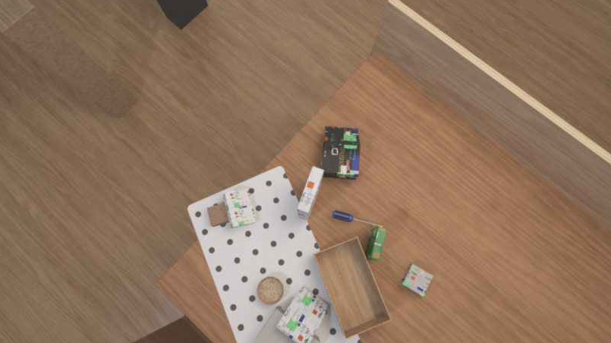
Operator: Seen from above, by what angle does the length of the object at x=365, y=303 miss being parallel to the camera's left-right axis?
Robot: roughly 69°
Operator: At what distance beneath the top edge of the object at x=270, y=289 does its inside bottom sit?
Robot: roughly 2.0 cm
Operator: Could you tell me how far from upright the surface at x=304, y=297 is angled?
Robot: roughly 50°
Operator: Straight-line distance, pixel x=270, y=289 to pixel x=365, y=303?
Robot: roughly 25.1 cm
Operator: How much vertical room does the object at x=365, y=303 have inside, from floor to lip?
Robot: roughly 7.6 cm
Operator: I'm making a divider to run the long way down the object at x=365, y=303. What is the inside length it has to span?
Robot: roughly 20.6 cm
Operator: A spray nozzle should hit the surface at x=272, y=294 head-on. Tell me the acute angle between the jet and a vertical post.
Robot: roughly 0°
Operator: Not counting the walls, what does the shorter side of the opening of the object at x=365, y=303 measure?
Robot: roughly 11.5 cm
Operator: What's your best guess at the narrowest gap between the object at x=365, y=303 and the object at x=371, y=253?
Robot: roughly 0.6 cm
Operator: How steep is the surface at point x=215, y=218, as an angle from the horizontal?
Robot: roughly 0°
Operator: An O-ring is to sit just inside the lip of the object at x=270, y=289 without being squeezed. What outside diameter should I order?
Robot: roughly 6.8 cm
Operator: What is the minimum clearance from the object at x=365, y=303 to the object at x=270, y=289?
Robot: roughly 10.1 cm
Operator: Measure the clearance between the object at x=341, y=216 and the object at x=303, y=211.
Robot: roughly 5.7 cm
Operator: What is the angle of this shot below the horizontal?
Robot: roughly 77°
